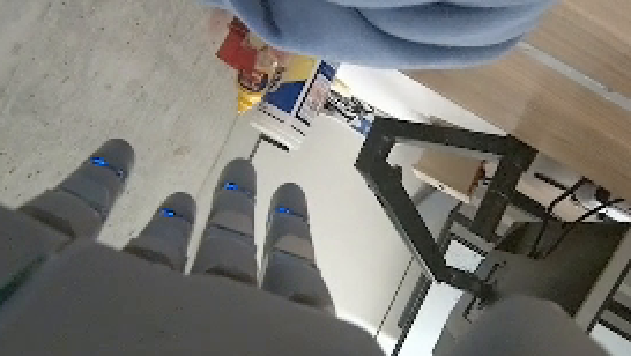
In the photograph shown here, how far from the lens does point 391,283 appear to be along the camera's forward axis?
7.665 feet

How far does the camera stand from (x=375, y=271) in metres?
2.34

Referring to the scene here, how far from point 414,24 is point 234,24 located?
2.509ft

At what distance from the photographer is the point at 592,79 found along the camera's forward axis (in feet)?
1.29

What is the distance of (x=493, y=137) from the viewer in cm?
72.8

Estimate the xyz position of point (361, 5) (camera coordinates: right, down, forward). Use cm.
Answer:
(2.0, -6.7, 20.9)

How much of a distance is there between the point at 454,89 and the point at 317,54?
38.2cm

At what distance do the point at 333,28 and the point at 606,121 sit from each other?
0.34 metres

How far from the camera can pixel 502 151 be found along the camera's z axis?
0.72 metres

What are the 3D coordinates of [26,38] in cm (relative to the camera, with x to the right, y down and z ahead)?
(-25.9, -11.7, 46.3)

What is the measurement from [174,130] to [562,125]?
746 mm

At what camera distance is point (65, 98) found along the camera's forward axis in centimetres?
57.7

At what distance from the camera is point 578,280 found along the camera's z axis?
0.72m

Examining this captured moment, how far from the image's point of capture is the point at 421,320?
6.828 feet

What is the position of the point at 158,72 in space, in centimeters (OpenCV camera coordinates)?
(-24.5, -15.4, 80.5)

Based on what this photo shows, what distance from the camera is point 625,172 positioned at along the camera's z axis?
0.55m

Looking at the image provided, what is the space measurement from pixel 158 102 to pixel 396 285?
169.3 centimetres

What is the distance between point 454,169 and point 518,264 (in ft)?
0.96
